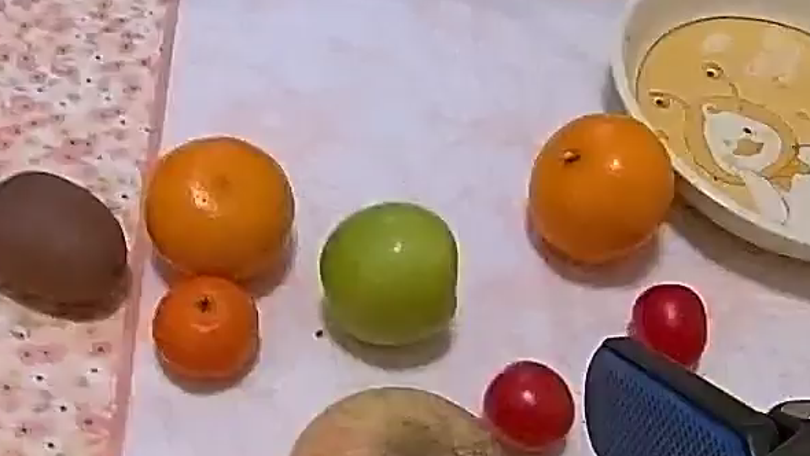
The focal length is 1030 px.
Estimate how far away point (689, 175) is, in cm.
40.2
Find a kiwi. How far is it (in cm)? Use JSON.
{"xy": [48, 241], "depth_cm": 38.5}
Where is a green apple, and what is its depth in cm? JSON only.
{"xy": [391, 258], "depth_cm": 36.2}
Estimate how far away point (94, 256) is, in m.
0.39
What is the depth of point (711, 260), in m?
0.41
